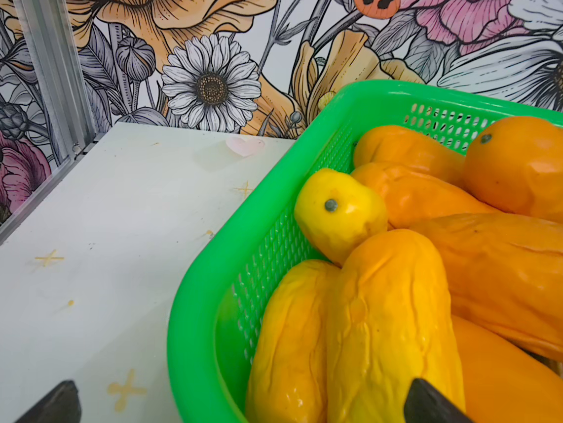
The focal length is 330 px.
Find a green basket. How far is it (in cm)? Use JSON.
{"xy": [212, 414], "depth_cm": 10.4}
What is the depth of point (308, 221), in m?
0.188
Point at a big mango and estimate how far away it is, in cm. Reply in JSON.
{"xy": [390, 338], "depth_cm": 13.3}
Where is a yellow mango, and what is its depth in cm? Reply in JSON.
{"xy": [284, 408], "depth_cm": 14.7}
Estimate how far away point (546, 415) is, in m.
0.135
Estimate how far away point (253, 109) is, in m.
0.428
